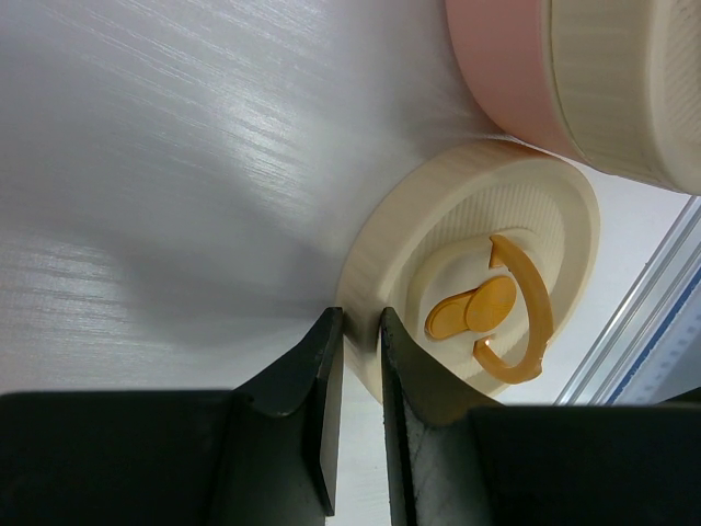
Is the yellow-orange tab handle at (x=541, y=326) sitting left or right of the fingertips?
right
